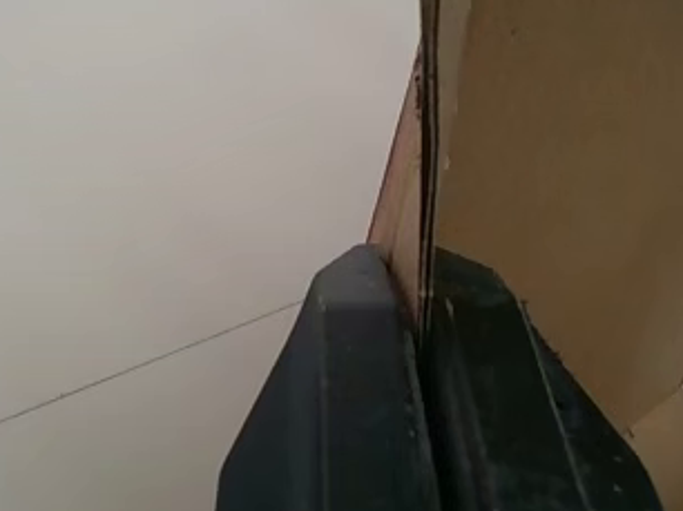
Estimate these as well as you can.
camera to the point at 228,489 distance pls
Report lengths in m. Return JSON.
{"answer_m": 0.066}

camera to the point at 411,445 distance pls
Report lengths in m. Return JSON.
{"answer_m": 0.064}

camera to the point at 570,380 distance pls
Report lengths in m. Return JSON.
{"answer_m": 0.071}

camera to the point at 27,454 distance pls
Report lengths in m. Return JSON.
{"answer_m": 0.215}

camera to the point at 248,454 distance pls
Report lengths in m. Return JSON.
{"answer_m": 0.067}

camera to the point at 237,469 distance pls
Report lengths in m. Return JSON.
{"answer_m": 0.067}

